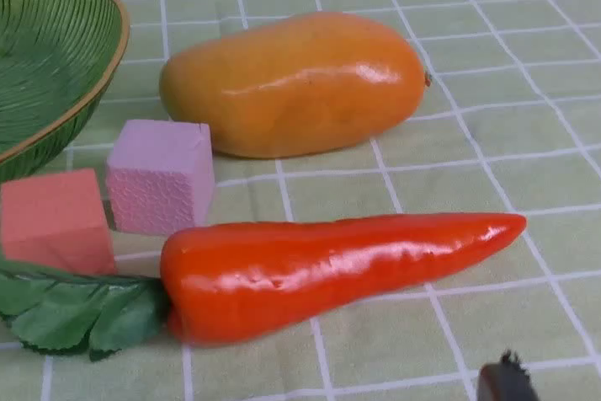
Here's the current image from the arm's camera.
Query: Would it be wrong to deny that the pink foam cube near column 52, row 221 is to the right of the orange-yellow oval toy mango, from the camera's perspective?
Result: no
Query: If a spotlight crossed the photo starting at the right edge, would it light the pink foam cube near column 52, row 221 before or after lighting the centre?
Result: after
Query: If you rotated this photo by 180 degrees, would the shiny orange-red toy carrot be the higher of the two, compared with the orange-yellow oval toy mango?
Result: yes
